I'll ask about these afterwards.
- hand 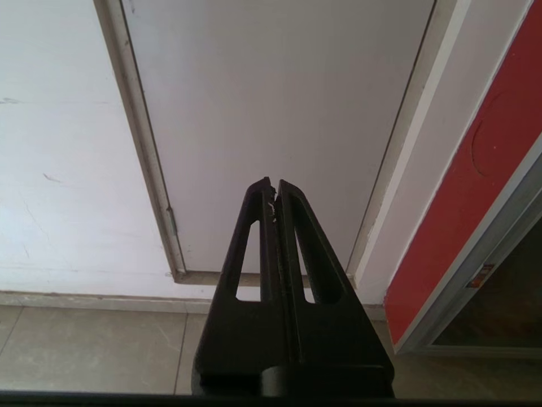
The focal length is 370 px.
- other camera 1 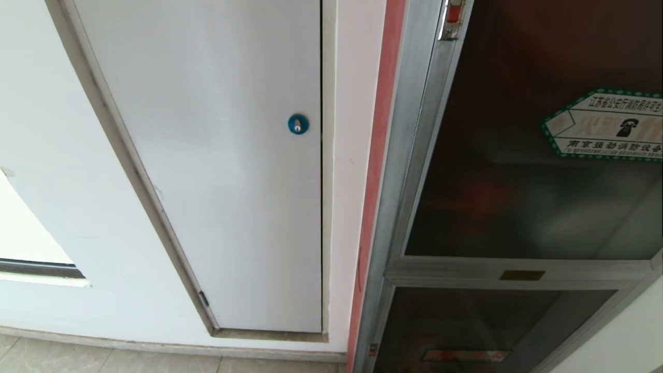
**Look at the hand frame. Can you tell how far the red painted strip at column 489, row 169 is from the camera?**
around 66.5 cm

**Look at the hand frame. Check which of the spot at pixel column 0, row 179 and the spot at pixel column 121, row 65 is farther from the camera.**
the spot at pixel column 0, row 179

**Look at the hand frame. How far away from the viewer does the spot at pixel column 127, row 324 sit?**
around 121.7 cm

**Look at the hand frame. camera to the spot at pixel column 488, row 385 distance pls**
around 112.6 cm

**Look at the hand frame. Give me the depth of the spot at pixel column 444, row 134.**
around 74.9 cm

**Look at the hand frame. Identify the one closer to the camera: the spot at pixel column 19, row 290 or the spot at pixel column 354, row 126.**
the spot at pixel column 354, row 126

